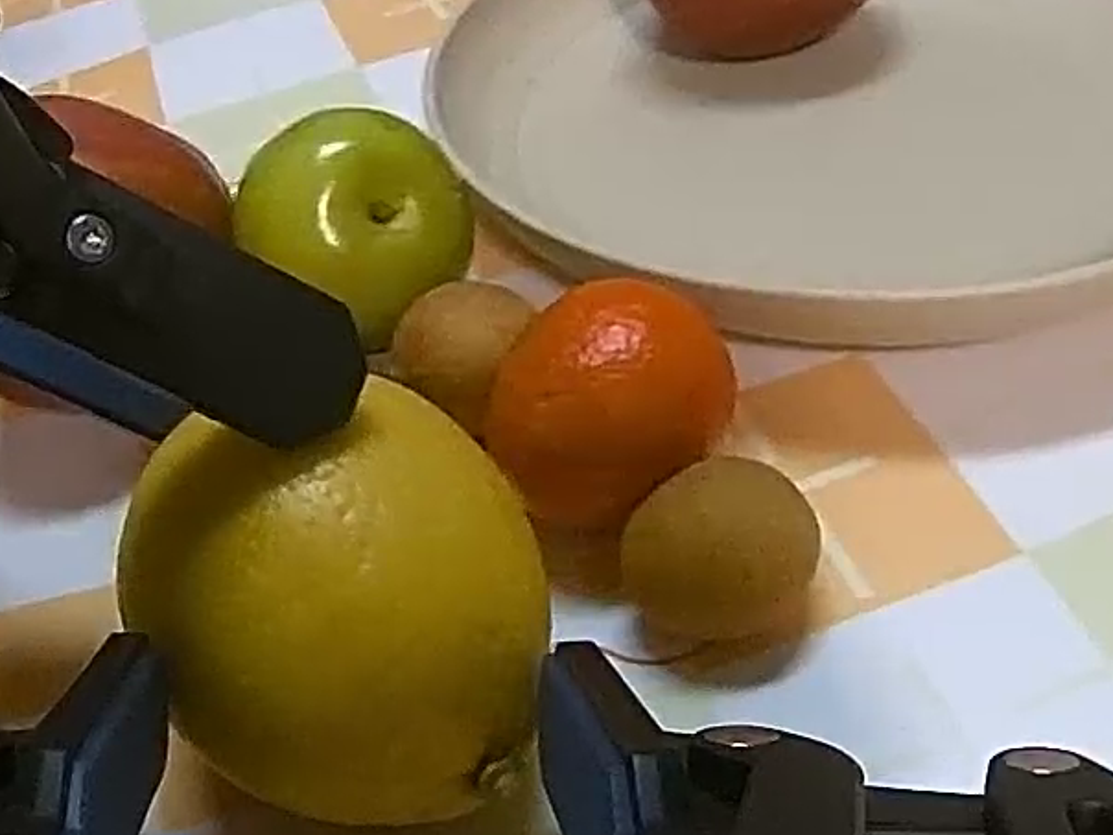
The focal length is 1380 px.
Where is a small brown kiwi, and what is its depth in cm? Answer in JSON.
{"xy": [717, 548], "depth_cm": 18.5}
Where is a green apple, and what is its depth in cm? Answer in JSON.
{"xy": [349, 199], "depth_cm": 24.5}
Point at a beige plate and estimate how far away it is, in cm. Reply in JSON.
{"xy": [1066, 91], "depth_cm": 27.5}
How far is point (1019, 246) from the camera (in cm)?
24.2
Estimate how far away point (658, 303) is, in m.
0.207
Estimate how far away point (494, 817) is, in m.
0.183
